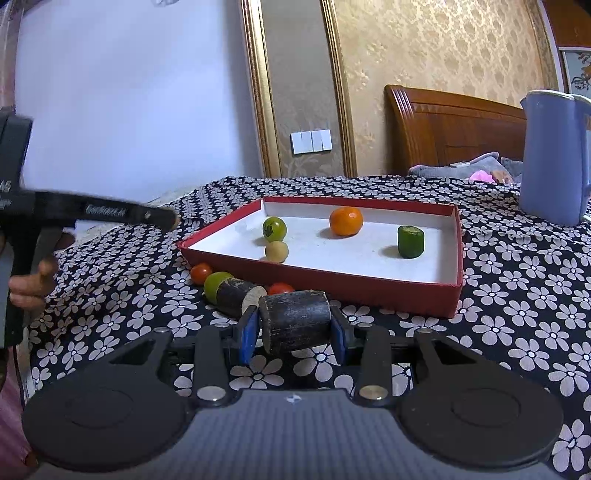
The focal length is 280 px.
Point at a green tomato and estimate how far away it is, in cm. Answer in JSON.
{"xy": [274, 228], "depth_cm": 35.8}
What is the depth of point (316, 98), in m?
1.049
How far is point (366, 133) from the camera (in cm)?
118.7
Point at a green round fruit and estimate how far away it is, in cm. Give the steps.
Pixel: (214, 286)
Edges: (206, 299), (223, 271)
Size in the image = √((223 - 206)² + (299 - 271)²) = 33 px
True size ≈ 3.1 cm
Depth = focal length × true size / size in the image = 280 × 3.1 / 33 = 26.3 cm
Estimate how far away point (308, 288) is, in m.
0.248
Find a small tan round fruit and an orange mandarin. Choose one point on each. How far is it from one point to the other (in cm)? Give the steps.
Small tan round fruit: at (276, 252), depth ≈ 31.2 cm
Orange mandarin: at (346, 220), depth ≈ 34.6 cm
Offset in the image plane ≈ 9.5 cm
Depth offset = 34.6 - 31.2 = 3.4 cm
Straight-line distance = √(offset in the image plane² + depth offset²) = √(9.5² + 3.4²) = 10.1 cm
